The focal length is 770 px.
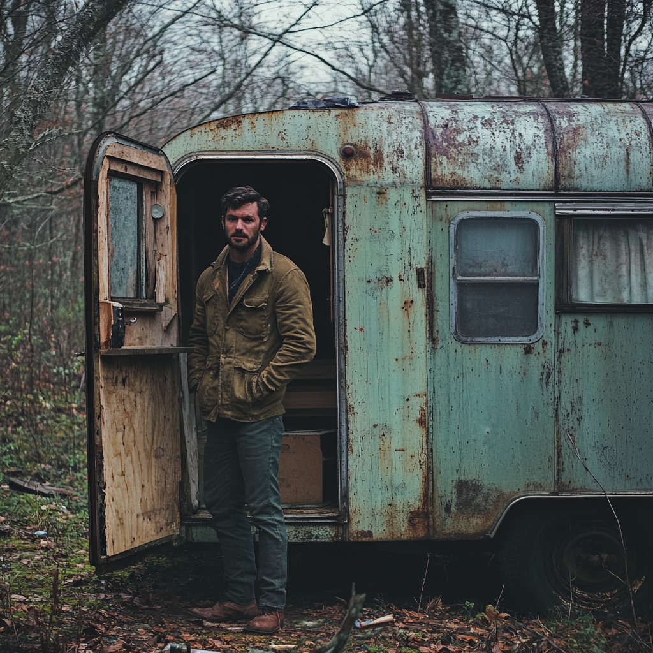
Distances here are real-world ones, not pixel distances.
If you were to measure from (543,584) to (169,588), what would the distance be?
2.48 metres

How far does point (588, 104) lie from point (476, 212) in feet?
3.61

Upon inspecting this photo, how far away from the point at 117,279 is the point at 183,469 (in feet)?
4.18

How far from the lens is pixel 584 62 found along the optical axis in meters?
8.84

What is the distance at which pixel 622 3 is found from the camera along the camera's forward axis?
27.8ft

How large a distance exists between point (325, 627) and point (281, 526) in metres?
0.69

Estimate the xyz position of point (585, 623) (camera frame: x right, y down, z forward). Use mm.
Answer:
(1469, 1685, 4367)

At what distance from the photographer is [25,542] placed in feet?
20.0

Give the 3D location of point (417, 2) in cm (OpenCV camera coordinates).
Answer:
(112, -400, 952)

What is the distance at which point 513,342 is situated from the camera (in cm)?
462

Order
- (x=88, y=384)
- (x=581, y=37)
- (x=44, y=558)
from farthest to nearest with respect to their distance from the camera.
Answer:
(x=581, y=37)
(x=44, y=558)
(x=88, y=384)

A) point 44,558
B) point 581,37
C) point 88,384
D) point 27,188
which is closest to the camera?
point 88,384

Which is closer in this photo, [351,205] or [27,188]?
[351,205]

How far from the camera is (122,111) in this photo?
10.4 m

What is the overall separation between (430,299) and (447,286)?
0.44 ft

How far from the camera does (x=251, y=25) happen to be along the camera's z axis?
9922 mm

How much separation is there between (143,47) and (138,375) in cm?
707

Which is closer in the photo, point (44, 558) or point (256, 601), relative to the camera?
point (256, 601)

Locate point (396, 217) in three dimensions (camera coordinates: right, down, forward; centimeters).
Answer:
(42, -65, 460)

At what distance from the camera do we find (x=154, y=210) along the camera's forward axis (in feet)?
15.0

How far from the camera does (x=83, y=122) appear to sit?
10555 millimetres

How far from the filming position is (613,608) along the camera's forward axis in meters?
4.71
